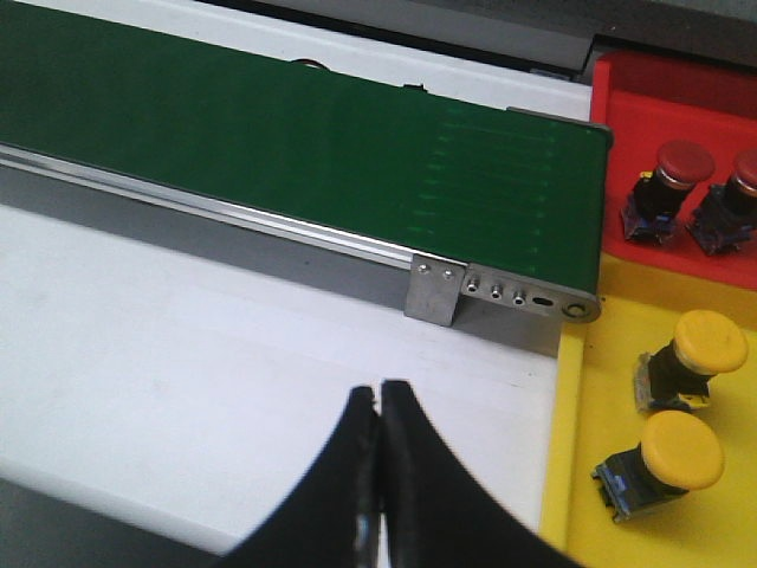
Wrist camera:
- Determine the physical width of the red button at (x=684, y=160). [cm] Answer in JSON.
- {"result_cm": 3.6}
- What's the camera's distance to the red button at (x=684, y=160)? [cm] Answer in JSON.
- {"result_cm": 39.3}
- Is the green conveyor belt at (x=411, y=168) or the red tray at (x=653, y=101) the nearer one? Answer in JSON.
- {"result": "green conveyor belt"}
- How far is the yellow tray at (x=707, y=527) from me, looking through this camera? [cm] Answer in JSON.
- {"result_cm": 33.0}
